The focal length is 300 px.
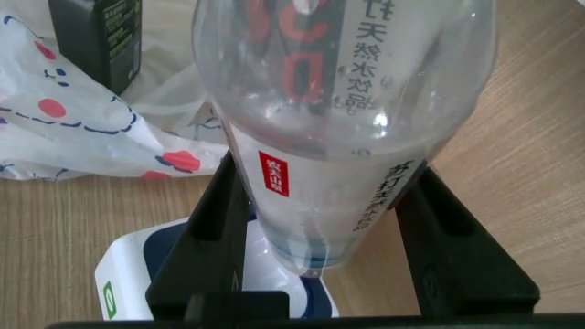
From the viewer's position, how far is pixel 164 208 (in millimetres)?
237

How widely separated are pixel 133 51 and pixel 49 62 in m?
0.08

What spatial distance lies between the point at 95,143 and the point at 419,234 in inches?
7.97

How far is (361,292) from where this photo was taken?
268 mm

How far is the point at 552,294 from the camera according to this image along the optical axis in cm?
31.3

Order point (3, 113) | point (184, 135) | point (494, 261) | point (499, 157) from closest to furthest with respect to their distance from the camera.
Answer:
point (494, 261) < point (3, 113) < point (184, 135) < point (499, 157)

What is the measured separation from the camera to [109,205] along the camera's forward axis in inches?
8.72

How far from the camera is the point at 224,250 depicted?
0.07m

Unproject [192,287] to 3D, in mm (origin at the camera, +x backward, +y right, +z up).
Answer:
(-67, -23, -28)

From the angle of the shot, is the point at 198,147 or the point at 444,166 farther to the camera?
the point at 444,166

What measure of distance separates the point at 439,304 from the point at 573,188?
13.03 inches

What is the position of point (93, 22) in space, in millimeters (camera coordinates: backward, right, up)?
(-199, -134, 95)

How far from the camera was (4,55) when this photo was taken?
0.583ft

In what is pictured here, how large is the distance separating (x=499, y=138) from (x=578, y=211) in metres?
0.10

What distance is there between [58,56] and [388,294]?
0.33 meters

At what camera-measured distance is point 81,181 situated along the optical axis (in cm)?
22.2

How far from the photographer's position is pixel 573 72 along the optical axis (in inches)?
11.63

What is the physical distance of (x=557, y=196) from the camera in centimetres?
30.7

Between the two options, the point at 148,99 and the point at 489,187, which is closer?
the point at 148,99

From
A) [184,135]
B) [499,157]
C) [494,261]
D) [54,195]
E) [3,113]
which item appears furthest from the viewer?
[499,157]

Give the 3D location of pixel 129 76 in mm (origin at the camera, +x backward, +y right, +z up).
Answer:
(-272, -149, 79)

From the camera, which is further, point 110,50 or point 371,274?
point 371,274

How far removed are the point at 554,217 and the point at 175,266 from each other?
389mm
